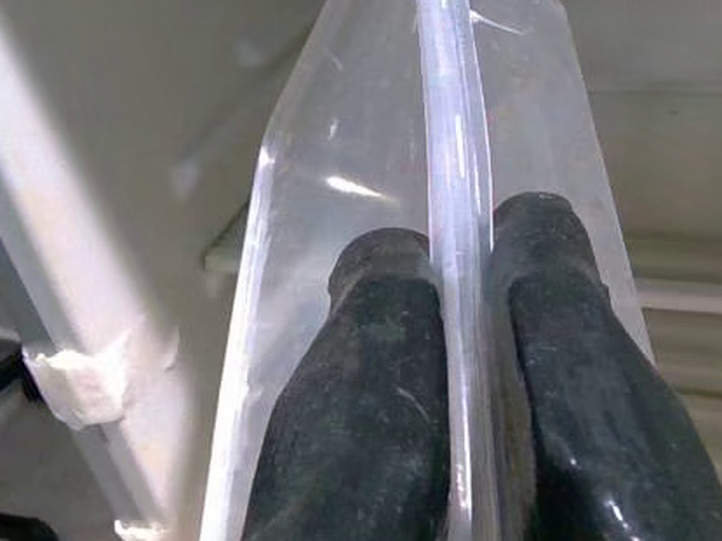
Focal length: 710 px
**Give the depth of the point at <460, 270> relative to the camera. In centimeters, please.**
Its depth is about 8.1 cm.

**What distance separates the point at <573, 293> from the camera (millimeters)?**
Around 70 mm.

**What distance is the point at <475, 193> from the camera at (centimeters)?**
Around 8.8 cm.

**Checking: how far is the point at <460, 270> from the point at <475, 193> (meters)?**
The distance is about 0.012 m.

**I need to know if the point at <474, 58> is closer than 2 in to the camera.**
Nope.

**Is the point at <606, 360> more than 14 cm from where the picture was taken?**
Nope.

